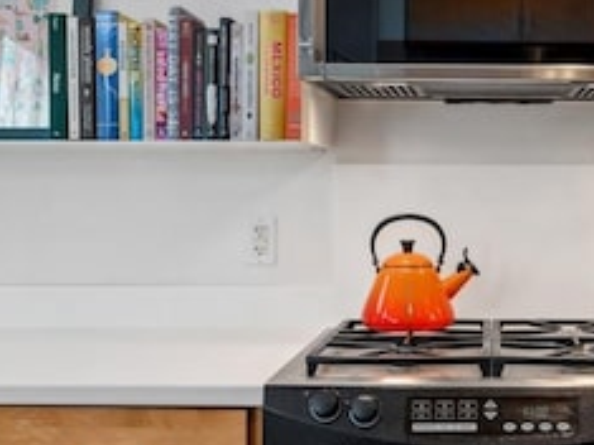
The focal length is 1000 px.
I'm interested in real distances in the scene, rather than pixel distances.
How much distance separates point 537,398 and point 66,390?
2.44 ft

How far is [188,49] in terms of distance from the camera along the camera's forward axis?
2032 millimetres

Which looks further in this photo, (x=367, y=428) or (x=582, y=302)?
(x=582, y=302)

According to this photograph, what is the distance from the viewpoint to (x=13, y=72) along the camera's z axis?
7.55ft

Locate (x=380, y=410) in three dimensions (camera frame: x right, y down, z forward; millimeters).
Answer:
(130, 289, 1550)

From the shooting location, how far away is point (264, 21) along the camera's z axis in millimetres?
2005

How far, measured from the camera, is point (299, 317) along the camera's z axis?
2274 mm

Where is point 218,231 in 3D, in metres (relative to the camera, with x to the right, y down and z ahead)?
(-0.17, 0.02, 2.33)

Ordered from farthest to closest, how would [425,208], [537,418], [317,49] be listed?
[425,208], [317,49], [537,418]

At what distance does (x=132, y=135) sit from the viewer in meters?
2.07

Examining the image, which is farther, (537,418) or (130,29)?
(130,29)

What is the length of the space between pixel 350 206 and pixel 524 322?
464mm

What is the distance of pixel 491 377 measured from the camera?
158 centimetres

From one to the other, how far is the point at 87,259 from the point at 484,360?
1.07 m

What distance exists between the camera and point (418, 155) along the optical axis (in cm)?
221

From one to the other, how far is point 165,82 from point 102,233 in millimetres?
476

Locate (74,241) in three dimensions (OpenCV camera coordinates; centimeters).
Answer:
(-48, 4, 239)

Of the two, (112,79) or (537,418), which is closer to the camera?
(537,418)

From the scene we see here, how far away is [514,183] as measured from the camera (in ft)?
7.12

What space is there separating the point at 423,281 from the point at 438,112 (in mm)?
524

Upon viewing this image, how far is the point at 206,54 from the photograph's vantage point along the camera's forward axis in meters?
2.03

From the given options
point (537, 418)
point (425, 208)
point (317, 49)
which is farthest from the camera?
point (425, 208)

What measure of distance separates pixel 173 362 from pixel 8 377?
266 millimetres
